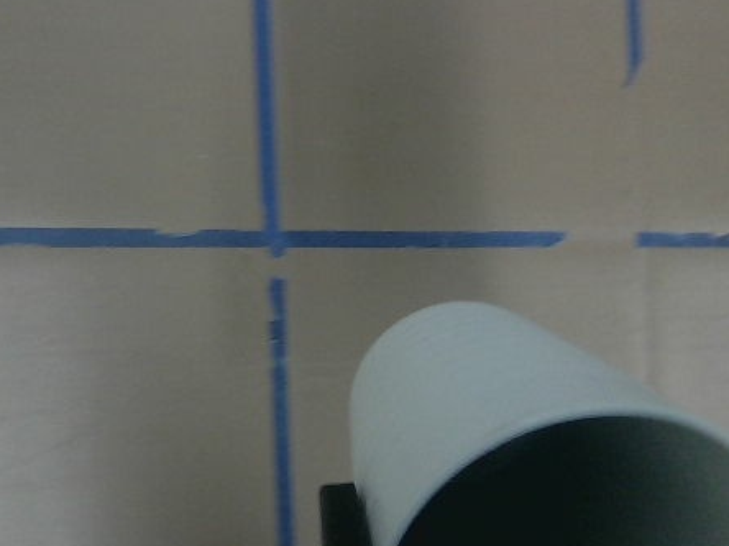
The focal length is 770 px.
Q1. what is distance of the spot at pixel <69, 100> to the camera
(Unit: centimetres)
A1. Roughly 38.4 centimetres

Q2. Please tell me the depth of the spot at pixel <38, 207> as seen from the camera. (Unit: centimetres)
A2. Roughly 38.2 centimetres

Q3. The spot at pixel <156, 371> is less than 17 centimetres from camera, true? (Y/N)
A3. N

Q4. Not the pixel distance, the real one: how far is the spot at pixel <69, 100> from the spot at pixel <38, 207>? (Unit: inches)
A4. Roughly 2.3 inches

